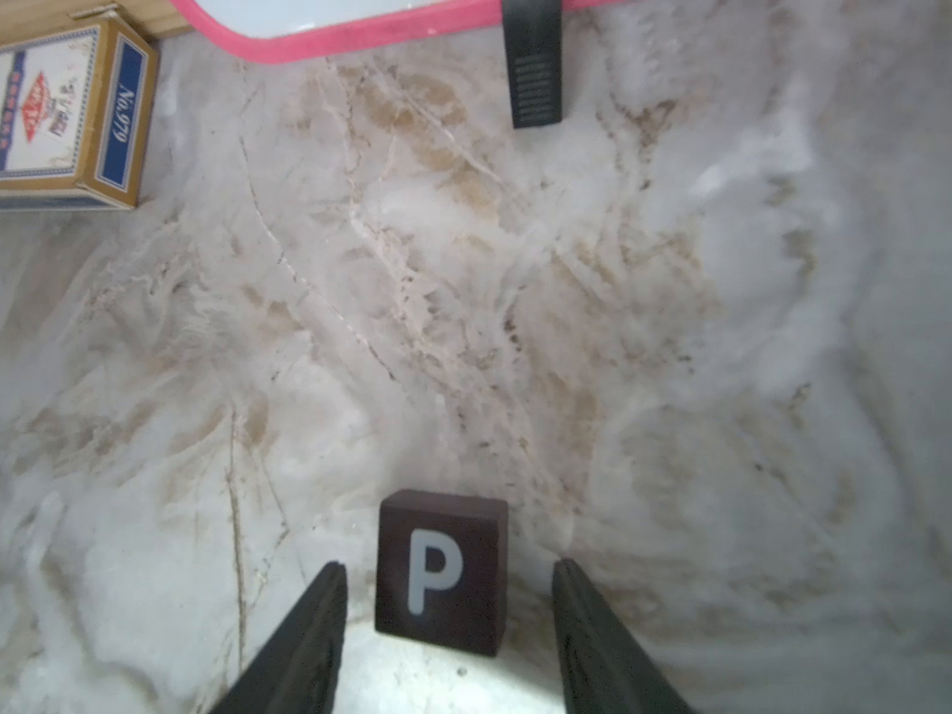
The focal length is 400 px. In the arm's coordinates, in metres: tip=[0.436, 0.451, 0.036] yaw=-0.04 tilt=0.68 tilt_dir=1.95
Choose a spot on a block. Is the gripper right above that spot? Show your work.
Block: at (441, 569)
Going straight down, the gripper lands at: (453, 583)
Error right in the picture ≈ -0.002 m
Error up in the picture ≈ 0.004 m
Picture right, in the arm's axes = (cos(yaw), sin(yaw)) = (cos(-0.04), sin(-0.04)) = (0.999, -0.040)
Picture up, in the arm's axes = (-sin(yaw), cos(yaw)) = (0.040, 0.999)
Move = error right × picture right + error up × picture up = -0.002 × (0.999, -0.040) + 0.004 × (0.040, 0.999) = (-0.002, 0.004) m
New position = tip + move = (0.436, 0.451) + (-0.002, 0.004) = (0.434, 0.455) m
Length of the move = √((-0.002)² + 0.004²) = 0.004 m
Lined up (within 0.02 m)? 0.004 < 0.02, so yes
